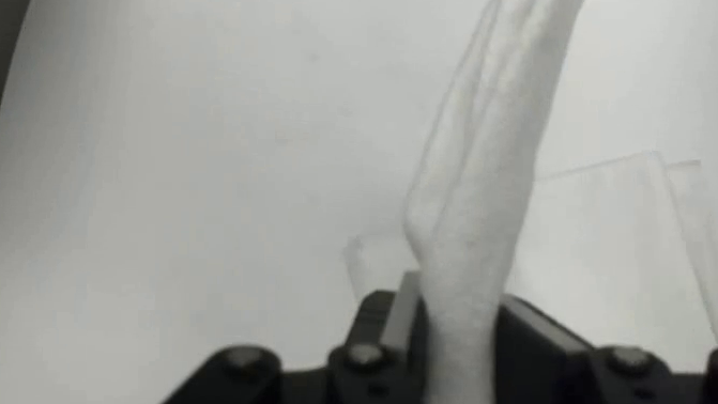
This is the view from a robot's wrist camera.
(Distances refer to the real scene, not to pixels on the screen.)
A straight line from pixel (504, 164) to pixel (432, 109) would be 10 inches long.
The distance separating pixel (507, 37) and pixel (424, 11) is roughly 10 inches.
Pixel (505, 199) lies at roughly 6 inches from the camera.
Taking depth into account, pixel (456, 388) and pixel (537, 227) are 10 inches apart.
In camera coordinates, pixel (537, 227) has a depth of 16 inches.
